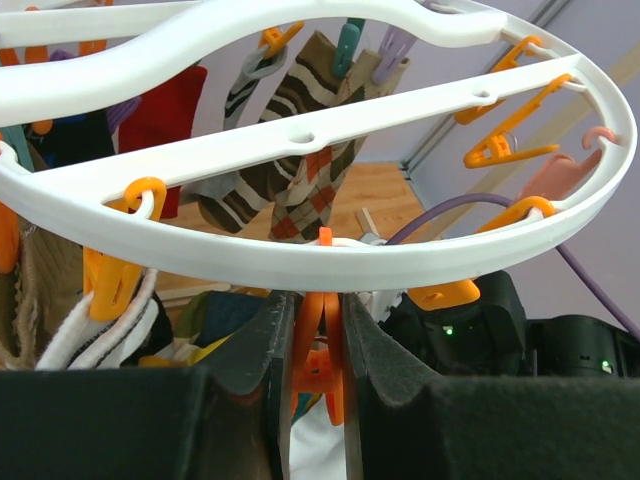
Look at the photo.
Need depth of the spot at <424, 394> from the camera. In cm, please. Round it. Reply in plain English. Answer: Depth: 4 centimetres.
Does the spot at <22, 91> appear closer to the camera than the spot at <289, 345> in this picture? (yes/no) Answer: No.
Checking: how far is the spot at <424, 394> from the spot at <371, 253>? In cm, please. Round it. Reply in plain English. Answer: 8 centimetres
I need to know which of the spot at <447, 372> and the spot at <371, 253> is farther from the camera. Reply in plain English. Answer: The spot at <447, 372> is the farther one.
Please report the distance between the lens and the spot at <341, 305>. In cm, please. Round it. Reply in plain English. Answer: It's 12 centimetres away.
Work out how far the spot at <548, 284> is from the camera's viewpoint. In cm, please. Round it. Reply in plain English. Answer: 85 centimetres, roughly.
